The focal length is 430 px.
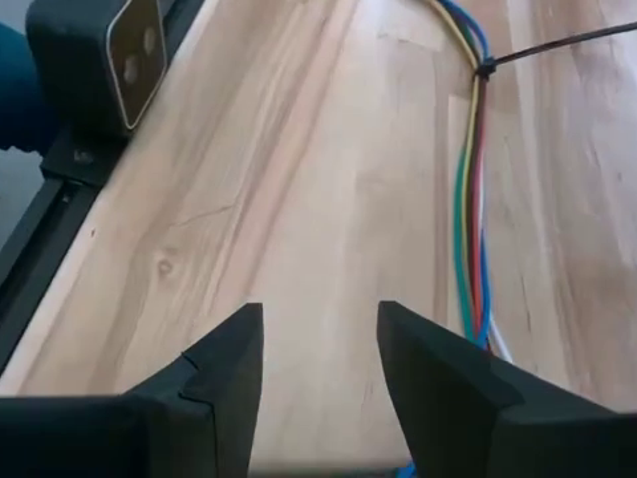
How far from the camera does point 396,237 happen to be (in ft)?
0.596

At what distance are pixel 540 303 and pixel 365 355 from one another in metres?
0.084

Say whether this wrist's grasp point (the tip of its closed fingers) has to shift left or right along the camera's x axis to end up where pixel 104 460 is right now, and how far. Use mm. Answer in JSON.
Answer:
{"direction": "left", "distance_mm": 19}

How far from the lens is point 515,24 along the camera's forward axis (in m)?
0.296

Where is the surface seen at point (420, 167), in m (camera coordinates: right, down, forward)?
(0.047, -0.033, 0.206)

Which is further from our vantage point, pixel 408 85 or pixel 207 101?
pixel 408 85

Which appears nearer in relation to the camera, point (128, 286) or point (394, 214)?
point (128, 286)

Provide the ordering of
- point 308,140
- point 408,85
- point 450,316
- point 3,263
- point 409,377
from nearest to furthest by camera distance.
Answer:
point 409,377 → point 3,263 → point 450,316 → point 308,140 → point 408,85

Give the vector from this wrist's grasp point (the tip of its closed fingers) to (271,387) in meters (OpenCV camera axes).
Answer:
(-0.016, 0.028, 0.027)

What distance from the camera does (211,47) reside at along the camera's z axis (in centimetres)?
20.9

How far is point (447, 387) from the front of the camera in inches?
2.90

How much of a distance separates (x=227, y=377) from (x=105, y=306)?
90 mm

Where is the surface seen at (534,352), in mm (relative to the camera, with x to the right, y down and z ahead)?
(83, 44, 173)

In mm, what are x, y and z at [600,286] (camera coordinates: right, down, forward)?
(124, 21, 200)

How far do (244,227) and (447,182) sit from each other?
3.95 inches

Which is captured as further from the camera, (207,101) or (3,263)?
(207,101)

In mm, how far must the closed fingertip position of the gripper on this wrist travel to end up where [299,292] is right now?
48

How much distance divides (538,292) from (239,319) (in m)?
0.146

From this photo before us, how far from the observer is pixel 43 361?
122 millimetres

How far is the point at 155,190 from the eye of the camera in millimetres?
161

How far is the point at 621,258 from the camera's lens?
21.2cm

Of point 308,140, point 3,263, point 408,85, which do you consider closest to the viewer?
point 3,263

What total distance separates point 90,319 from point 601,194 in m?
0.244

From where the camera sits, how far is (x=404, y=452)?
13.9 cm

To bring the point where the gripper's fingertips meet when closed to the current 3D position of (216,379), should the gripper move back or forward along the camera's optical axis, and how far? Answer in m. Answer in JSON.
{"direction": "back", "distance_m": 0.046}

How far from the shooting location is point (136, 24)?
0.141m

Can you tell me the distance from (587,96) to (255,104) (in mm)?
209
